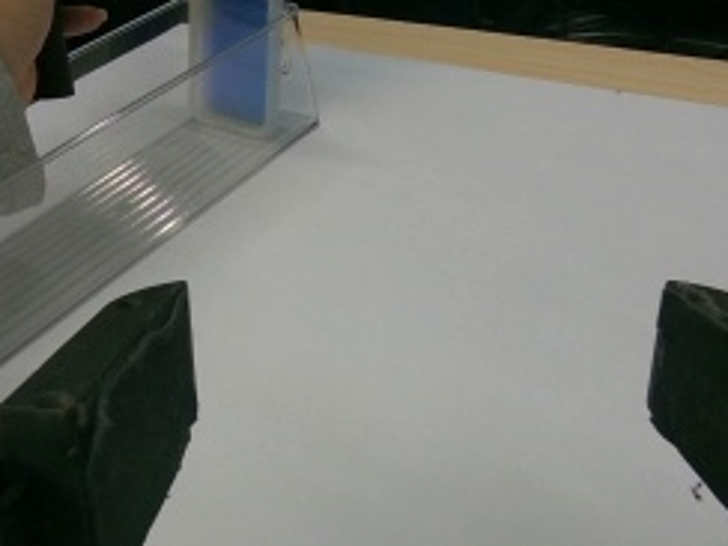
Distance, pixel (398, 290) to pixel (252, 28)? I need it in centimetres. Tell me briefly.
Straight-line distance, pixel (398, 290) to pixel (252, 28): 19.5 centimetres.

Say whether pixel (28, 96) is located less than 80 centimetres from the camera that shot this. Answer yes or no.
Yes

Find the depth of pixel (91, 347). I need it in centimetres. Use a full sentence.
Pixel (91, 347) has a depth from the camera of 7.6 centimetres.

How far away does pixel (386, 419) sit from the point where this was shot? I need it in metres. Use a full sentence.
From the lens, pixel (386, 419) is about 0.238 metres away.

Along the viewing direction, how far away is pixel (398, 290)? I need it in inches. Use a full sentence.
Measured from the camera, pixel (398, 290) is 11.3 inches away.

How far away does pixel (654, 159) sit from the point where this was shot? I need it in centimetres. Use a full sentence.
The z-distance from the camera to pixel (654, 159) is 32.7 centimetres.

